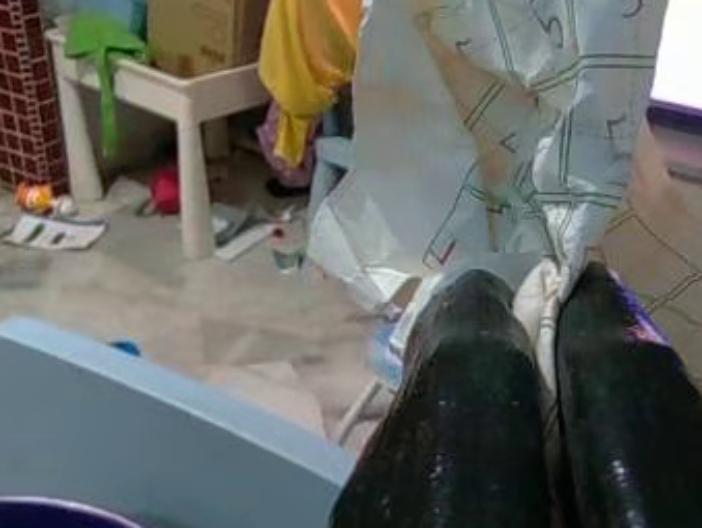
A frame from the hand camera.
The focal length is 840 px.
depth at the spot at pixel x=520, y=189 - 112 millimeters
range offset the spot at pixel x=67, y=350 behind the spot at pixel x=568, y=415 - 458 millimeters
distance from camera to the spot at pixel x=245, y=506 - 468 millimeters
